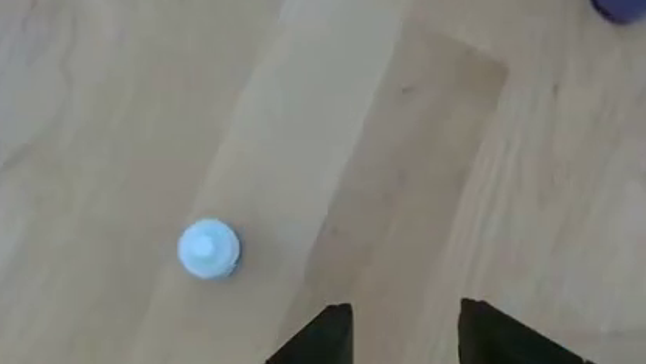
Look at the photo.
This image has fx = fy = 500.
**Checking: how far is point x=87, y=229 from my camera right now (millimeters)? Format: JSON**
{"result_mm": 177}

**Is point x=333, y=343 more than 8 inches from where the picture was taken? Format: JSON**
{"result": false}

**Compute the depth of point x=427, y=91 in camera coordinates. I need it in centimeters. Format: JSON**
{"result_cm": 20}

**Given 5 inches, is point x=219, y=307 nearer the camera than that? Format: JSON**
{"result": false}

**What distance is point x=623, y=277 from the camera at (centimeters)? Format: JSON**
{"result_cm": 20}

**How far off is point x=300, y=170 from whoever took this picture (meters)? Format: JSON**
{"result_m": 0.19}

